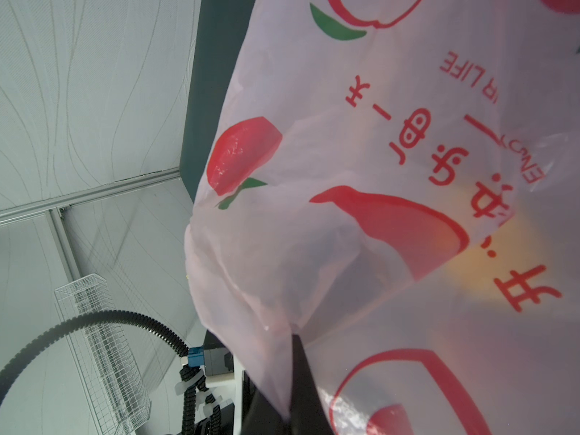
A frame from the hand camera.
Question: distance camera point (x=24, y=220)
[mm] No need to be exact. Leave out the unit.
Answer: 672

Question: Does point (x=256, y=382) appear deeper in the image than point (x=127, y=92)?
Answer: no

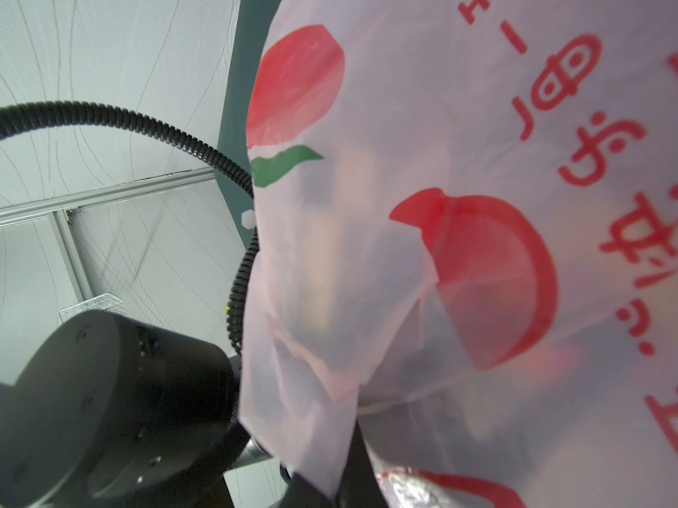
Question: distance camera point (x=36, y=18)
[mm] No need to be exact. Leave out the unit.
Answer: 334

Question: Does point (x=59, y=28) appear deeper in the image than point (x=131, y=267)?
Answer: no

